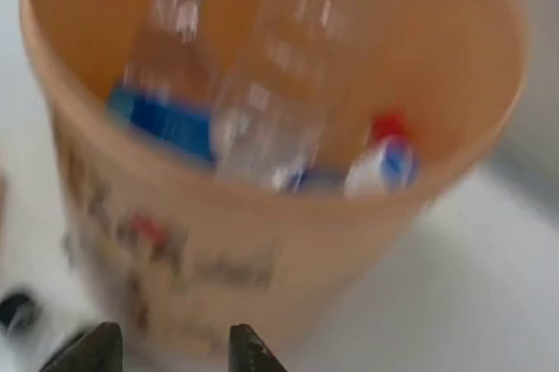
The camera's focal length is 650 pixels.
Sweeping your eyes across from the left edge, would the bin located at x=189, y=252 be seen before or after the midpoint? before
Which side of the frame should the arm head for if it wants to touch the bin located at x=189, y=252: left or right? left
